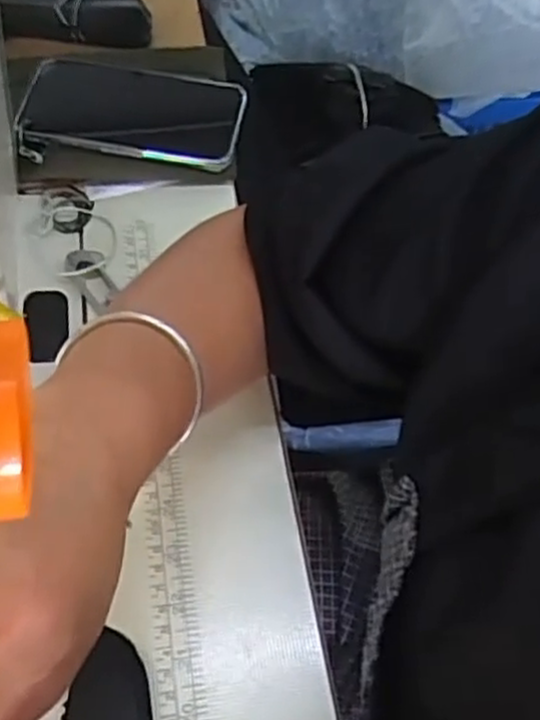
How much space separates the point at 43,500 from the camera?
217 millimetres

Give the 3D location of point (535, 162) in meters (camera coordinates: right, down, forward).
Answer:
(0.093, -0.069, 0.257)

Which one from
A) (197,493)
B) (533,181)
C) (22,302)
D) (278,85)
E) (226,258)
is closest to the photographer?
(533,181)

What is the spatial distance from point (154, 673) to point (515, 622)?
19.6cm

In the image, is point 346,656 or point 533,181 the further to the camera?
point 346,656

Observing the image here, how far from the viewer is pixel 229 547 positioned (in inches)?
16.27

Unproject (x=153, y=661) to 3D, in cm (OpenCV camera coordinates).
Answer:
(-5.8, 14.9, 38.3)

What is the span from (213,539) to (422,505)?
0.144m

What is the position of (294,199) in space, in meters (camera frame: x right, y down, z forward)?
(0.022, -0.148, 0.673)

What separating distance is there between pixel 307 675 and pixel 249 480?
0.102 m

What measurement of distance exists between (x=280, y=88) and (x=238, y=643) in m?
0.523

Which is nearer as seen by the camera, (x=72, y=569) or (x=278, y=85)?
(x=72, y=569)

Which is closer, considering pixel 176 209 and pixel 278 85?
pixel 176 209

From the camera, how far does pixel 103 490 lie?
0.787 ft

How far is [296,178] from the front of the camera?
667 mm

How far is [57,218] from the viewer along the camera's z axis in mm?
506

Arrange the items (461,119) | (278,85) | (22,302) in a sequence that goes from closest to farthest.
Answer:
(22,302) < (278,85) < (461,119)

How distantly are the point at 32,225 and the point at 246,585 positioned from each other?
0.278 meters

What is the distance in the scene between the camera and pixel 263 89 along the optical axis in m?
0.706

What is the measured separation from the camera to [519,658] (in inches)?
10.03

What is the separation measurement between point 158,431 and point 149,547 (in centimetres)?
15.1

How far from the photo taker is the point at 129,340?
304 millimetres

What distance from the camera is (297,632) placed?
39.4cm
